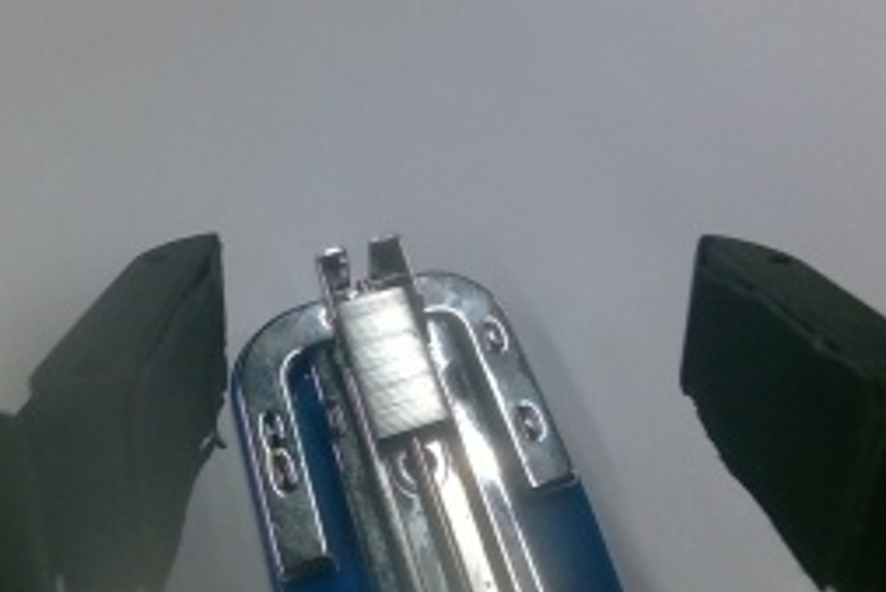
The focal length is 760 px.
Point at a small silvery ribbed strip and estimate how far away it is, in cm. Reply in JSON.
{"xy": [379, 341], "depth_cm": 12.3}
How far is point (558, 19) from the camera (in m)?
0.210
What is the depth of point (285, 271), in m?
0.170
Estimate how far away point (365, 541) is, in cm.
11.8
